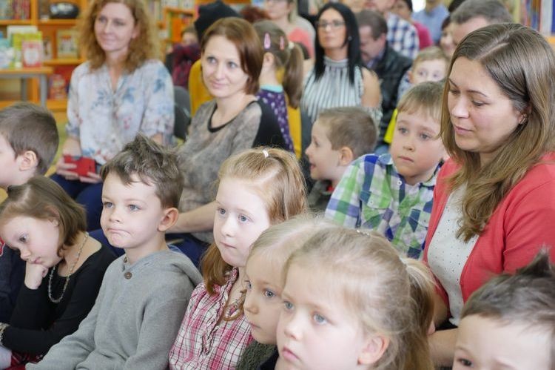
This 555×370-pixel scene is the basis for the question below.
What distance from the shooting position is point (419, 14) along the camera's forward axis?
6781mm

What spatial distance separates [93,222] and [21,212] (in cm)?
73

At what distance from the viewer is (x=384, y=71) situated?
435cm

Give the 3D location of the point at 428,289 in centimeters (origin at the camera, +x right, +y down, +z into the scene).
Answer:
(28, 20, 144)

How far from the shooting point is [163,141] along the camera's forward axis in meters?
3.39

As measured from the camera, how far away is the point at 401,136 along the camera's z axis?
230 centimetres

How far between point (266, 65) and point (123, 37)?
26.4 inches

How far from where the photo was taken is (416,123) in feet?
7.45

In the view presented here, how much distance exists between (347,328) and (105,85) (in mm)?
2363

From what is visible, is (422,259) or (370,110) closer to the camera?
(422,259)

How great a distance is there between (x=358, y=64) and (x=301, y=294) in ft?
9.68

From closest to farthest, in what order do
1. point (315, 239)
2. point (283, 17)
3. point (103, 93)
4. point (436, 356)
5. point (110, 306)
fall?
point (315, 239) < point (436, 356) < point (110, 306) < point (103, 93) < point (283, 17)

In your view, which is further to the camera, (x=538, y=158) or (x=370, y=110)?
(x=370, y=110)

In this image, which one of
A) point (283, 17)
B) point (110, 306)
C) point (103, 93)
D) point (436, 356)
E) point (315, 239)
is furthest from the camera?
point (283, 17)

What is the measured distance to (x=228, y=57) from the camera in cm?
278

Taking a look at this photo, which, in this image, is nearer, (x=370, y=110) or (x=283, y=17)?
(x=370, y=110)

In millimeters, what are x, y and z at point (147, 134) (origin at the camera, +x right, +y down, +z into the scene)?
(-568, -220, 3332)

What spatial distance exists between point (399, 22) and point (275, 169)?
3.65 m

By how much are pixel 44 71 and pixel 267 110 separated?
4189 mm

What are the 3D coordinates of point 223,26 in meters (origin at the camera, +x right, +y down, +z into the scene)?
(-0.20, -0.58, 2.80)

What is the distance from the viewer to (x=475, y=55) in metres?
1.59

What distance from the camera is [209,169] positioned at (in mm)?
2725

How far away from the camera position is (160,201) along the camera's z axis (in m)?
2.14
